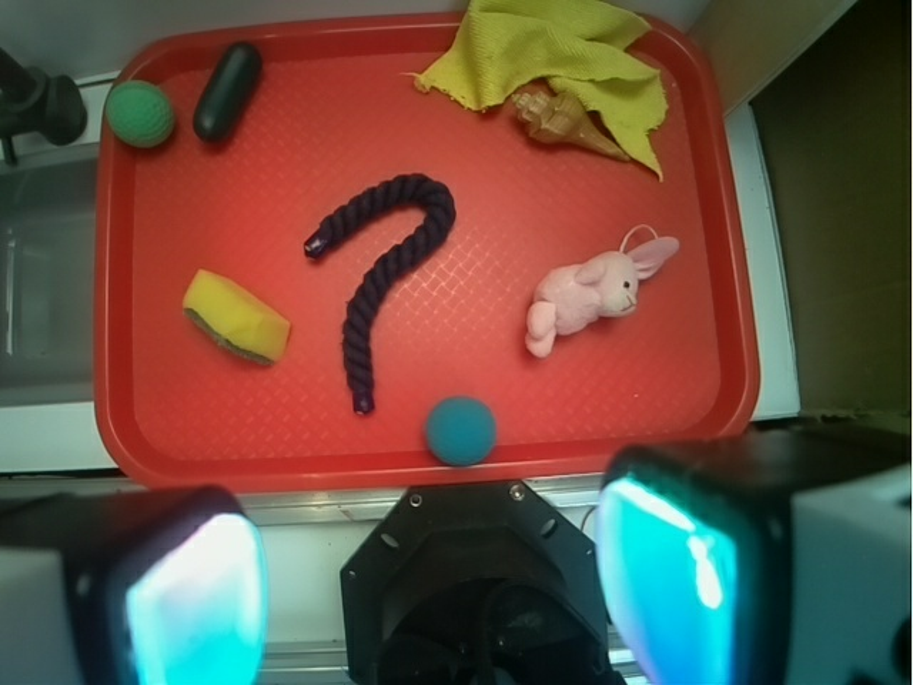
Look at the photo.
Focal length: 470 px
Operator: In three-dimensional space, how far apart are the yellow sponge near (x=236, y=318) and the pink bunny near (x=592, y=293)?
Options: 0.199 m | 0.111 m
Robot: 0.199 m
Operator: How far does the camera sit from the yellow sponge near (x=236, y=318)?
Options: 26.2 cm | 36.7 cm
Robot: 26.2 cm
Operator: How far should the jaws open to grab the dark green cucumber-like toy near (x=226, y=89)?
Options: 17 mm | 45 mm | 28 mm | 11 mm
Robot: 28 mm
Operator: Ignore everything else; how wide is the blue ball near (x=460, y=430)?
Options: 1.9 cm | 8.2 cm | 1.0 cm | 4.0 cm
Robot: 4.0 cm
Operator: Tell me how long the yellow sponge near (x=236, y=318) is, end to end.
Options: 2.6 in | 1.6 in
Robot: 2.6 in
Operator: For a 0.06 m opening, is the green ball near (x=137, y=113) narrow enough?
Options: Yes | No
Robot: Yes
